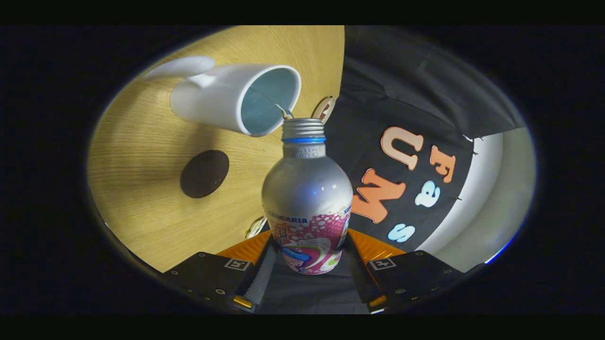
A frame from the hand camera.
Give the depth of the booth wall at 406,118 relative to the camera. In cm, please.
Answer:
Its depth is about 88.5 cm.
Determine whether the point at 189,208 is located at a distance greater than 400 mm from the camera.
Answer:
no
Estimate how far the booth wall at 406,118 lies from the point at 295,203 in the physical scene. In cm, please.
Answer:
Roughly 120.0 cm in a straight line.
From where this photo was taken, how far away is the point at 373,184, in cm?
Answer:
About 86.7 cm from the camera.
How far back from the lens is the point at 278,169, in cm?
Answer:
Somewhere near 9.7 cm.
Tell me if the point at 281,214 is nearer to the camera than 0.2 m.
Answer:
yes
